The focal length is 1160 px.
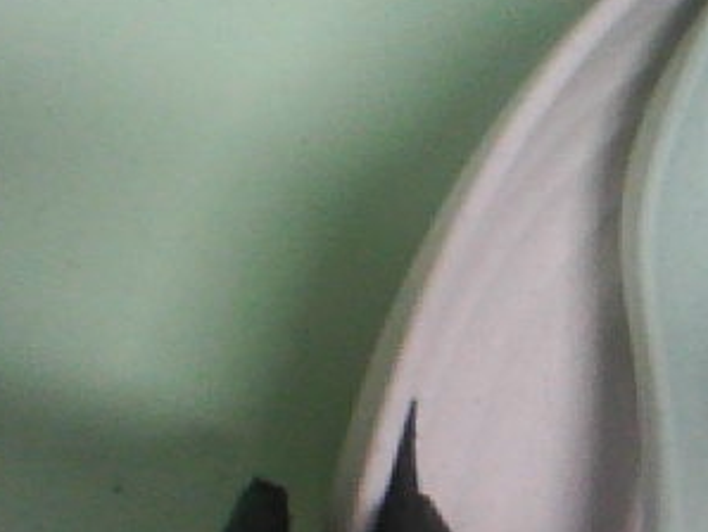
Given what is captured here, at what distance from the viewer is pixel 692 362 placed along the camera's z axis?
17.2 cm

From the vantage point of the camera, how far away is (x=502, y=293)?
0.515 feet

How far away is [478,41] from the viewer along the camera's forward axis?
17.9 centimetres

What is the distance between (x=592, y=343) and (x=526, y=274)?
0.016 metres

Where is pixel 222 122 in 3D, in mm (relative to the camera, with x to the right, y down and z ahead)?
(-17, -19, 151)

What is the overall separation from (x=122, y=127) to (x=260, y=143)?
0.019m

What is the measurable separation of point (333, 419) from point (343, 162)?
0.035 meters

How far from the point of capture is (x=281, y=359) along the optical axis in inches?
5.99

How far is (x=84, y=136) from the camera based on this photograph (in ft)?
0.460

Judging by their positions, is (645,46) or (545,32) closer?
(645,46)

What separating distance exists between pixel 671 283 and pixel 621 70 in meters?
0.031

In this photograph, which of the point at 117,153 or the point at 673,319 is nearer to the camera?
the point at 117,153

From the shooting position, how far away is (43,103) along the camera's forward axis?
0.138 meters

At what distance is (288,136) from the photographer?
157 millimetres

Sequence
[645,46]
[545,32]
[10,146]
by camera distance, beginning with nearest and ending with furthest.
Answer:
[10,146] → [645,46] → [545,32]

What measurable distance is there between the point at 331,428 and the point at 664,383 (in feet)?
0.162

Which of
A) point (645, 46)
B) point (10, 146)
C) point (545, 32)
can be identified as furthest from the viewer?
point (545, 32)

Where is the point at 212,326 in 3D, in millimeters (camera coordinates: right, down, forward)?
(-18, 8, 147)

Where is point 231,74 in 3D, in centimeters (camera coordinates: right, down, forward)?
(-1.6, -2.5, 15.3)

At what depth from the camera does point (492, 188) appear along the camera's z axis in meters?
0.133

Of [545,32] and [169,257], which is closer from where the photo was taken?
[169,257]

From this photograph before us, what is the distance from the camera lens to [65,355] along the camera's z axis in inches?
5.33

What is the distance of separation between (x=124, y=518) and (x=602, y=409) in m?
0.071
